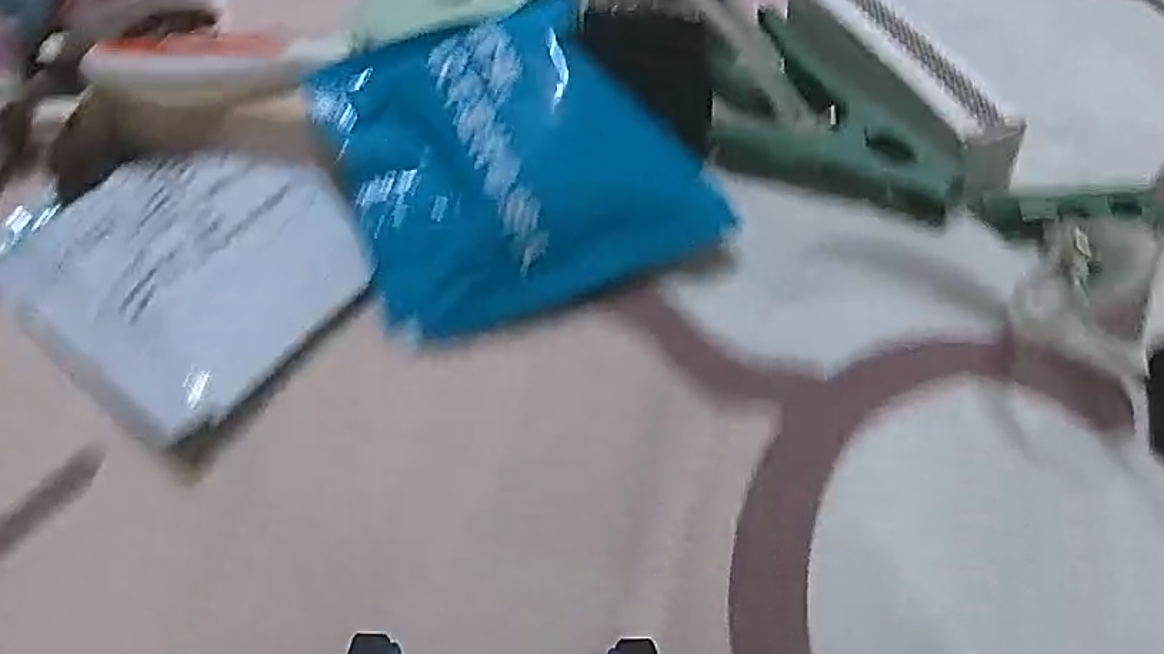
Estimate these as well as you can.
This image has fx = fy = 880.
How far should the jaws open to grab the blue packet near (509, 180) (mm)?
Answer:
55mm.
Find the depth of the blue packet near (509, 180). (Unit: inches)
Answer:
5.8in.
